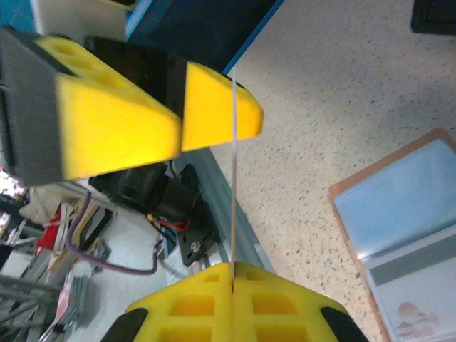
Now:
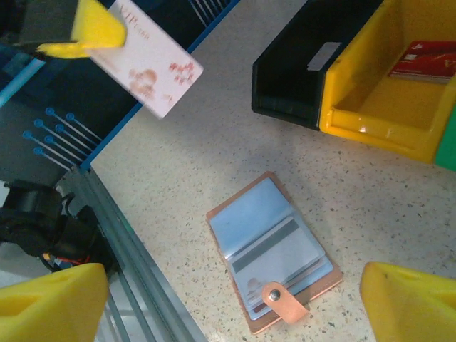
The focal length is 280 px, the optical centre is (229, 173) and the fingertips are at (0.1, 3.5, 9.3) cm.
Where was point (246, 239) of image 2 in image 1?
[395, 235]
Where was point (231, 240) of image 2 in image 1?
[369, 232]
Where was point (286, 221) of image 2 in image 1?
out of view
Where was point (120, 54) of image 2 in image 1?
out of view
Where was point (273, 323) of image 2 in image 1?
out of view
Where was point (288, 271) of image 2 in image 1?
out of view
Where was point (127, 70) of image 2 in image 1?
out of view
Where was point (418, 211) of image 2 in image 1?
out of view
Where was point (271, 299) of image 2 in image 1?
out of view
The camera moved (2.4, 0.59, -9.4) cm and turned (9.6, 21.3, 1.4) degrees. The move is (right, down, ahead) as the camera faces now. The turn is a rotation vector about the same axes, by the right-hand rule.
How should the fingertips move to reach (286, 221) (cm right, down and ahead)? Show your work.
Match in image 1: out of view, so can't triangulate
Depth by eye ≈ 30.6 cm
Right of the camera = (x - centre x) * depth / focal length = (286 - 229) * 30.6 / 280 = 6.2 cm
Down from the camera = (y - centre y) * depth / focal length = (221 - 173) * 30.6 / 280 = 5.2 cm
From the fingertips = (right, down, depth) - fingertips = (6.2, 5.2, 30.6) - (0.1, 3.5, 9.3) = (6.1, 1.7, 21.3) cm
Between the fingers? no
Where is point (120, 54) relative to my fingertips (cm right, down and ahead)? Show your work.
Match in image 1: out of view, so can't triangulate
Depth by eye ≈ 22.1 cm
Right of the camera = (x - centre x) * depth / focal length = (120 - 229) * 22.1 / 280 = -8.6 cm
Down from the camera = (y - centre y) * depth / focal length = (54 - 173) * 22.1 / 280 = -9.4 cm
From the fingertips = (right, down, depth) - fingertips = (-8.6, -9.4, 22.1) - (0.1, 3.5, 9.3) = (-8.7, -12.9, 12.8) cm
Between the fingers? no
